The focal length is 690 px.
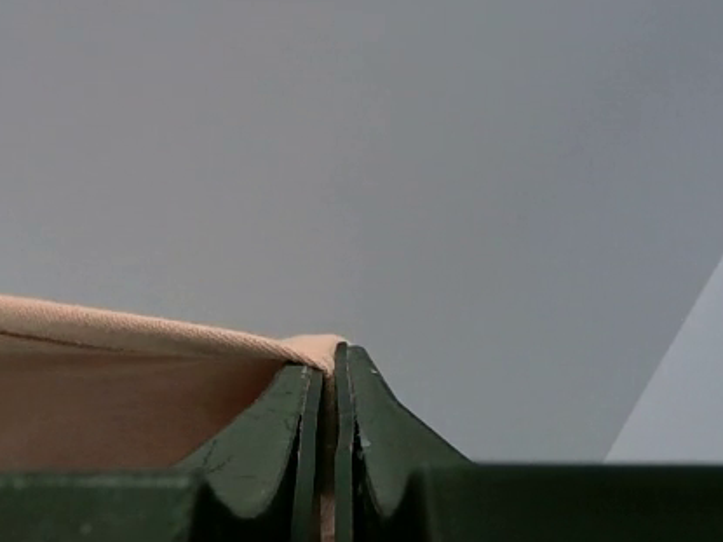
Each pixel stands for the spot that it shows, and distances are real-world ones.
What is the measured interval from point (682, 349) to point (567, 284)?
130 mm

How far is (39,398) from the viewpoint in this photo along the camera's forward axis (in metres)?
0.149

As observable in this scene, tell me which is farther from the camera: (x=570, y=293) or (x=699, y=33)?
(x=570, y=293)

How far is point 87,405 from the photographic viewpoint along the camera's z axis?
14.9 cm

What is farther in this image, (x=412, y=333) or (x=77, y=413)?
(x=412, y=333)

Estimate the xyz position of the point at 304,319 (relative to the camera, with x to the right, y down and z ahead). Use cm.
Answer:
(-6.3, 5.2, 74.4)

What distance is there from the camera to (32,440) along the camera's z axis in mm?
155

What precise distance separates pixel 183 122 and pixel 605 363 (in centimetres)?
49.9

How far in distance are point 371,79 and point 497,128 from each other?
0.408 feet

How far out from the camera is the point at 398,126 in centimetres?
64.4

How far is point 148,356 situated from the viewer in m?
0.142

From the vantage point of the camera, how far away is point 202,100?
2.110 feet

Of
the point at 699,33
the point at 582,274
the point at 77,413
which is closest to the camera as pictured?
the point at 77,413

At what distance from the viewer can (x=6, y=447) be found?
6.17 inches

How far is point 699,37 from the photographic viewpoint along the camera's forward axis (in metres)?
0.598

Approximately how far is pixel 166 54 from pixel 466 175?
0.303 meters

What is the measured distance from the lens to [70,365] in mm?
143

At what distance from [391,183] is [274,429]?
23.05 inches

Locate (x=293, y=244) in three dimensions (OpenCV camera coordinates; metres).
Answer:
(-0.070, -0.027, 0.702)

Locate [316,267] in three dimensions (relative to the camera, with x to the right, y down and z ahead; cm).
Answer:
(-4.7, -0.4, 71.2)

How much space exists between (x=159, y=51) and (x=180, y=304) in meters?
0.269

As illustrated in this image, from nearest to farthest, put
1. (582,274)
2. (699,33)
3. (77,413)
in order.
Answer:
1. (77,413)
2. (699,33)
3. (582,274)

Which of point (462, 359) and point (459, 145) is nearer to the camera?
point (459, 145)
